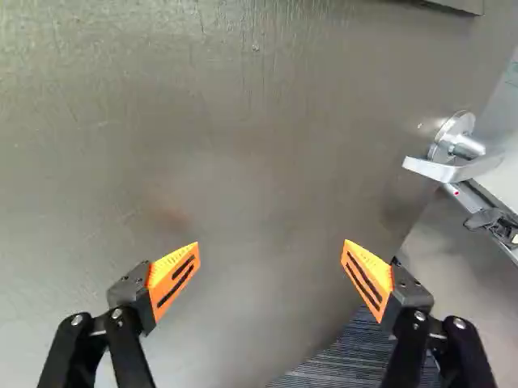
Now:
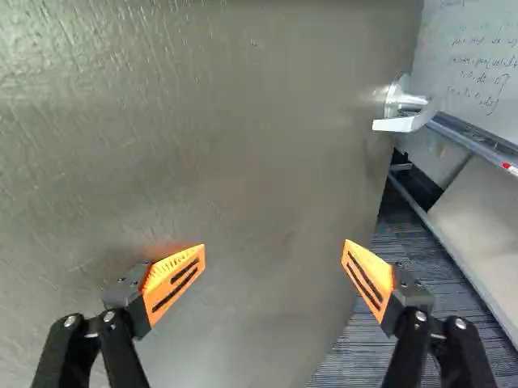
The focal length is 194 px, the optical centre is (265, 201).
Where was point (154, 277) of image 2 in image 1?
moved
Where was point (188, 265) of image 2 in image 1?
moved
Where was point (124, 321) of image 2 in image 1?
on the gripper
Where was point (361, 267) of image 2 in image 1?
on the gripper
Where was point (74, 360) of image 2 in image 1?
on the gripper
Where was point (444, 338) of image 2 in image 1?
on the gripper
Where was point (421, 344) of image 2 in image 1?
on the gripper
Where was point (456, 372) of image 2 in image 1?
on the gripper
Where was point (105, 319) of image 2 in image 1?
on the gripper
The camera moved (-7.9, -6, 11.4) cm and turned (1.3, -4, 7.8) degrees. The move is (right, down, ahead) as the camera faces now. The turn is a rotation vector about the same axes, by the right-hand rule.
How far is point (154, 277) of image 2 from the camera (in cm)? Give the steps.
In image 1: it moved, so can't triangulate
Estimated depth ~ 12.6 cm
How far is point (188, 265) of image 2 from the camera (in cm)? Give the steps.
In image 1: it moved, so can't triangulate
Estimated depth ~ 15.4 cm
